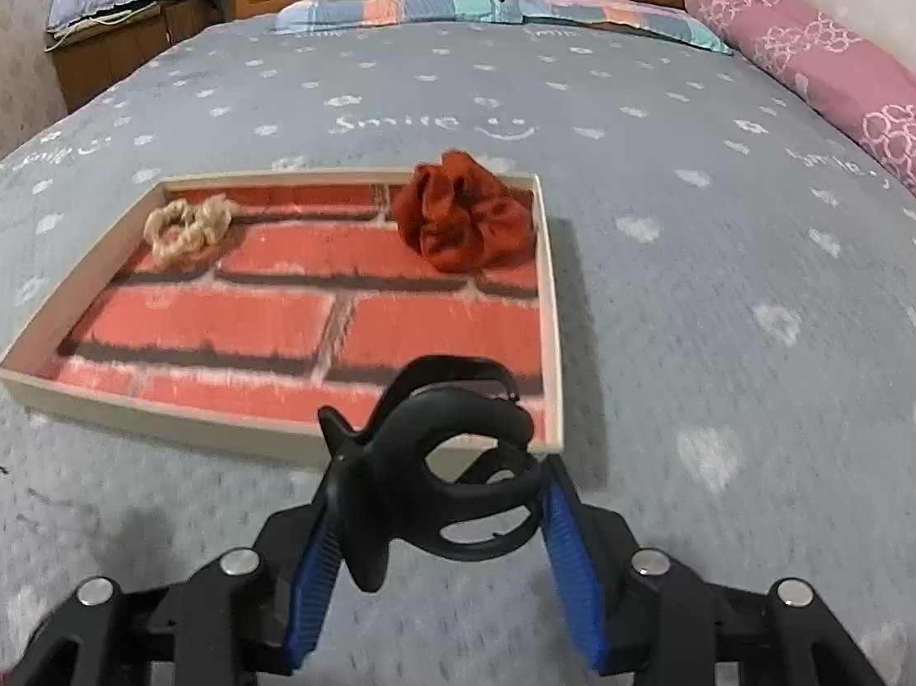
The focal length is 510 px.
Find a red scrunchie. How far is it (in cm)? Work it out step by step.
Location: (457, 212)
Endpoints: (408, 182), (525, 258)
Size in pixels = sqrt((525 - 408)^2 + (258 - 182)^2) = 140 px
Physical size: about 9.5 cm
Distance = focal length * physical size / size in pixels = 510 * 9.5 / 140 = 34.6 cm
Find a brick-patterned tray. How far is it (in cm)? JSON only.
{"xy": [225, 349], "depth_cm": 27.9}
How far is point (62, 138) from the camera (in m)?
0.649
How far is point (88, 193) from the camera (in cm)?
46.4
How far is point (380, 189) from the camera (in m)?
0.385
